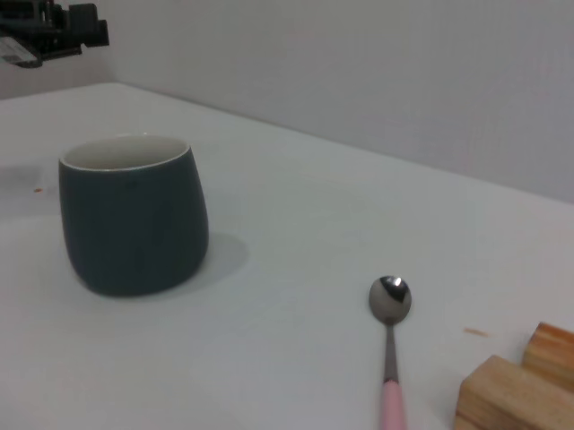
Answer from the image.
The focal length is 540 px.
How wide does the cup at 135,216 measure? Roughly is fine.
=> about 9 cm
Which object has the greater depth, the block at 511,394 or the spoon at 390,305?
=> the spoon
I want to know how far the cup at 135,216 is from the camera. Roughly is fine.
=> about 33 cm
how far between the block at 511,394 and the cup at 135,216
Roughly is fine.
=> about 22 cm
